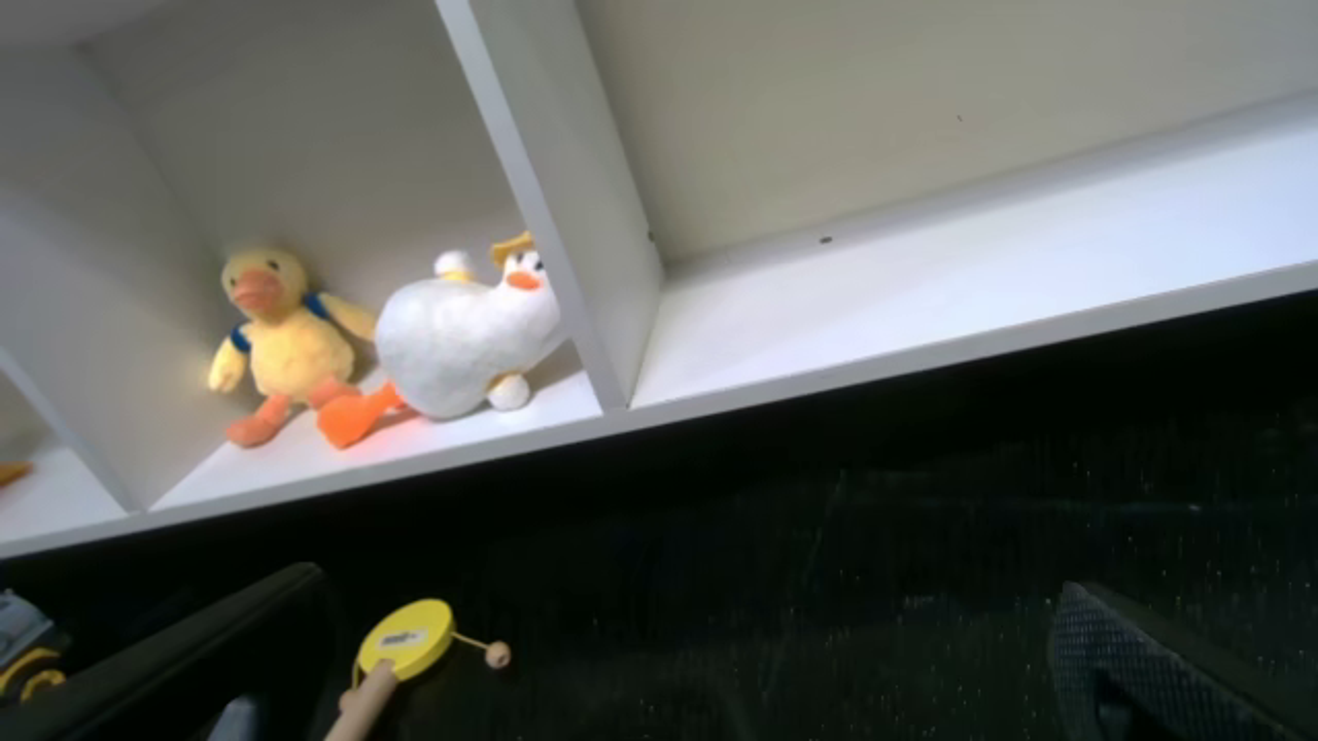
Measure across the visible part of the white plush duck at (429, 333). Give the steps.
Real size ≈ 7.4 cm
Opposite edges: (417, 283), (450, 417)
Size in the image = √((450 - 417)² + (417 - 283)²) = 138 px
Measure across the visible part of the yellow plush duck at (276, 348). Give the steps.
Real size ≈ 8.7 cm
Opposite edges: (224, 341), (352, 359)
Size in the image = √((352 - 224)² + (359 - 341)²) = 129 px
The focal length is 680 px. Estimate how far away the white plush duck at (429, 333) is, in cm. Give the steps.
Distance = focal length · real size / size in the image = 680 · 7.4 / 138 = 36.5 cm
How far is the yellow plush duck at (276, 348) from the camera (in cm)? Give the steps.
Distance = focal length · real size / size in the image = 680 · 8.7 / 129 = 45.9 cm
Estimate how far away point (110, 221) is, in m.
0.420
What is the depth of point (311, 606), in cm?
8.2
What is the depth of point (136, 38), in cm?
42.0
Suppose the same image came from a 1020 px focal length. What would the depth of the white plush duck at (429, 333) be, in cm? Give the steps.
Distance = focal length · real size / size in the image = 1020 · 7.4 / 138 = 54.7 cm
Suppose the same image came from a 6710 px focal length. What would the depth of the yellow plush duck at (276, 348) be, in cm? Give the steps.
Distance = focal length · real size / size in the image = 6710 · 8.7 / 129 = 452.5 cm
